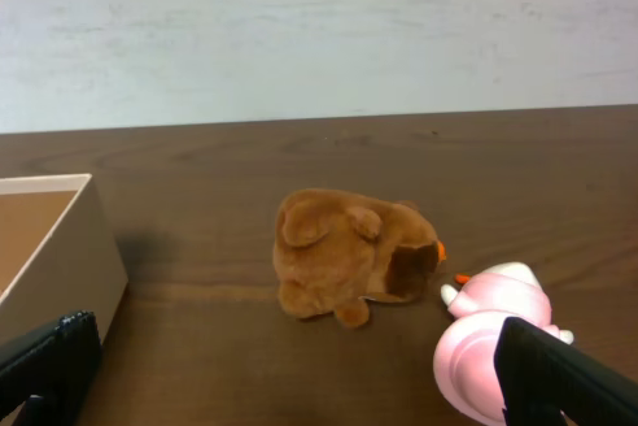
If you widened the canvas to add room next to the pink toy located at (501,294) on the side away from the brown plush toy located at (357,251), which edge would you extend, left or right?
Right.
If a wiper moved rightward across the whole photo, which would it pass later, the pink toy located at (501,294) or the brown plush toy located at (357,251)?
The pink toy.
